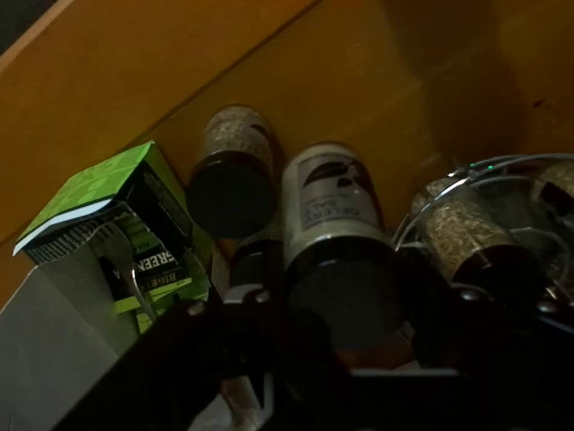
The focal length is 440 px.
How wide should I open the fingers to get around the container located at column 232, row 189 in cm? 3.9 cm
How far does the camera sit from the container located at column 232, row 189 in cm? 21.3 cm
